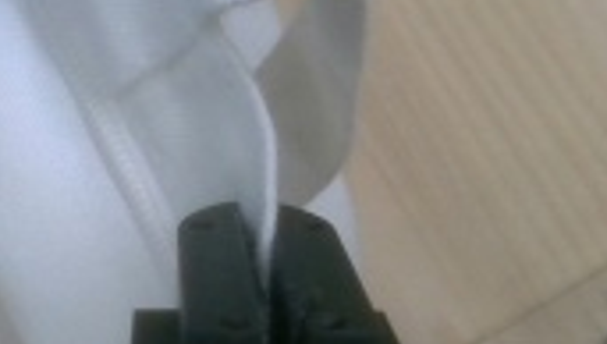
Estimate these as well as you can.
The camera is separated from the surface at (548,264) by 29.0 cm.
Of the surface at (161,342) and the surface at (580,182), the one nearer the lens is the surface at (161,342).
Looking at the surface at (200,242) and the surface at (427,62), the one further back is the surface at (427,62).
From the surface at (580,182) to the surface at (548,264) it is 3.3 cm.
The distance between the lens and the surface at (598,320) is 29.0 cm.
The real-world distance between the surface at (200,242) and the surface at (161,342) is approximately 2.0 cm.
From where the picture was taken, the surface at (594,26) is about 31.3 cm away.
